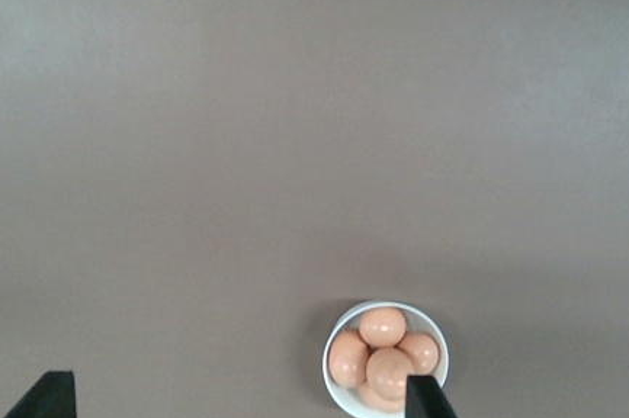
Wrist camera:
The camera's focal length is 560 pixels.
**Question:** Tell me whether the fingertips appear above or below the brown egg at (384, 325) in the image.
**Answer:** below

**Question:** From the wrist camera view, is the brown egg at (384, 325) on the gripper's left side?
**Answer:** no

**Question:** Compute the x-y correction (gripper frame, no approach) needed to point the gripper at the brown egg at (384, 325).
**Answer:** right: 108 mm and down: 113 mm

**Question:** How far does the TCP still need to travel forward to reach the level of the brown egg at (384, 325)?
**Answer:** 343 mm

